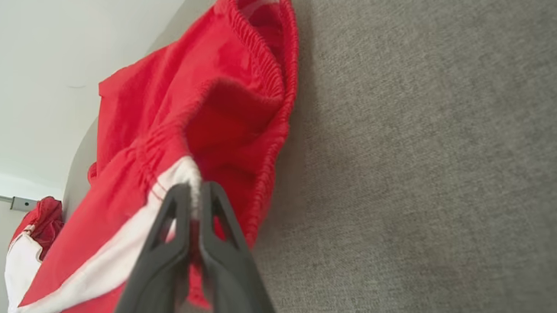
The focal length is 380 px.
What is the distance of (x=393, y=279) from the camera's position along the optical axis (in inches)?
4.58

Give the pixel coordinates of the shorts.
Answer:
(208, 94)

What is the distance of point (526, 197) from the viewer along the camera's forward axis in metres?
0.097

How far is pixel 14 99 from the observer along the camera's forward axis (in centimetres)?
70.8

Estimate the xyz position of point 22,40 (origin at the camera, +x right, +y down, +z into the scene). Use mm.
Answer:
(-442, -205, 587)

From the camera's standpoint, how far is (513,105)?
0.102 metres

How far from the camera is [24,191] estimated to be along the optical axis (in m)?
1.012

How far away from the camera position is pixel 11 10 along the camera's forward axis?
1.756ft

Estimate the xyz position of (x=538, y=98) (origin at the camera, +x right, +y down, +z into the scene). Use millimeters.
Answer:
(60, -13, 98)

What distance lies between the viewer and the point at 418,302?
0.111 meters

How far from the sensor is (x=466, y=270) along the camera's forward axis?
0.104 meters
